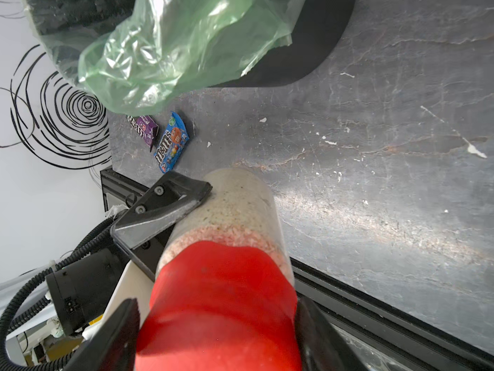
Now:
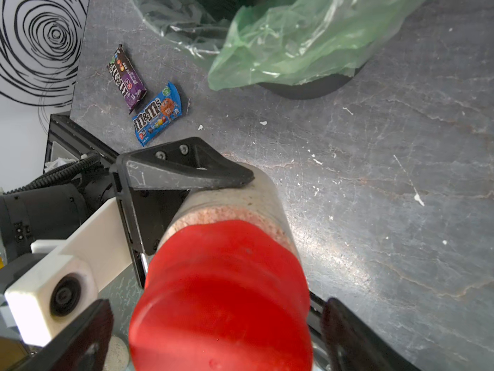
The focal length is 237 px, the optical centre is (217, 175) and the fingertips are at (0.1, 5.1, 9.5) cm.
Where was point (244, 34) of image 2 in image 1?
[98, 63]
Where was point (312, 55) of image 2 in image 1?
[190, 48]
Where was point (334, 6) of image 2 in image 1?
out of view
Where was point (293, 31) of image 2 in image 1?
[137, 39]
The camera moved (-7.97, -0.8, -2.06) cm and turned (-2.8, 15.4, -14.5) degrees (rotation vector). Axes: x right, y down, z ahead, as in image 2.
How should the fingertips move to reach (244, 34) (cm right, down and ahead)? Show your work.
In image 1: (98, 63)
Lens distortion: small
Corrected for the turn = (98, 63) rotated by (2.8, -15.4, 14.5) degrees = (42, -15)
Disparity in x = 42 - 244 = -202 px
Pixels from centre = 42 - 217 = -175 px
Depth = (focal length × move right - pixels from centre × move ahead) / disparity = (237 × (-7.97) - (-175) × (-2.06)) / (-202) = (-1888.89 - 360.5) / (-202) = -2249.39 / (-202) = 11.1 cm
Right of the camera ≈ 1.3 cm
Down from the camera ≈ -6.2 cm
From the fingertips = (right, down, depth) - fingertips = (1.3, -6.2, 11.1) - (0.1, 5.1, 9.5) = (1.2, -11.3, 1.6) cm
Would the fingertips close on that exact spot? no
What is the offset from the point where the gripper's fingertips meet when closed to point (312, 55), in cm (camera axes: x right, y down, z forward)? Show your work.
In image 1: (190, 48)
Lens distortion: small
Corrected for the turn = (190, 48) rotated by (2.8, -15.4, 14.5) degrees = (159, 14)
Disparity in x = 159 - 312 = -153 px
Pixels from centre = 159 - 217 = -58 px
Depth = (focal length × move right - pixels from centre × move ahead) / disparity = (237 × (-7.97) - (-58) × (-2.06)) / (-153) = (-1888.89 - 119.48) / (-153) = -2008.37 / (-153) = 13.1 cm
Right of the camera ≈ 5.3 cm
Down from the camera ≈ -6.2 cm
From the fingertips = (right, down, depth) - fingertips = (5.3, -6.2, 13.1) - (0.1, 5.1, 9.5) = (5.2, -11.3, 3.6) cm
Would the fingertips close on that exact spot? no
